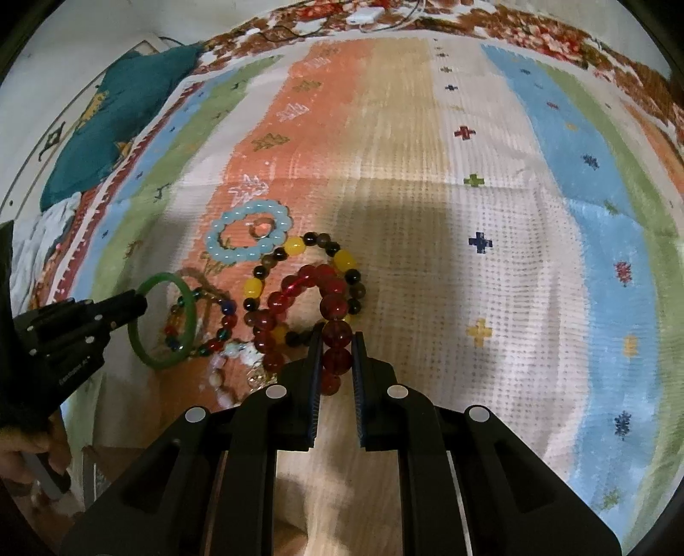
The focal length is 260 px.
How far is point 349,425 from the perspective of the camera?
0.128 meters

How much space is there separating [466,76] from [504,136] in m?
0.146

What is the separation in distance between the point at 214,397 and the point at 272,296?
8.4 centimetres

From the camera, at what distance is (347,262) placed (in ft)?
0.540

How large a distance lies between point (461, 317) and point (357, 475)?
107mm

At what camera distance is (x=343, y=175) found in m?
0.201

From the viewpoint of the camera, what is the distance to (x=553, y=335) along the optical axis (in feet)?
0.384

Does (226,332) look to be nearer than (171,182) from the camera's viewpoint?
Yes

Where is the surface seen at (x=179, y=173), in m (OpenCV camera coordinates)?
(-0.202, -0.134, 0.266)

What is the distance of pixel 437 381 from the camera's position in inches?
5.07

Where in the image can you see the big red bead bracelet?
(331, 306)

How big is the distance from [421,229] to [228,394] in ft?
0.547

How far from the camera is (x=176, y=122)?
1.192 feet

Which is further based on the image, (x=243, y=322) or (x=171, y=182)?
(x=171, y=182)

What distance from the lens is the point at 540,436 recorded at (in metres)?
0.096

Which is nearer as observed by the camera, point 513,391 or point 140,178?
point 513,391

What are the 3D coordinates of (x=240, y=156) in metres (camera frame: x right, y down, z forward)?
(-0.107, -0.132, 0.244)

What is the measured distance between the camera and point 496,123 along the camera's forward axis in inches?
7.64
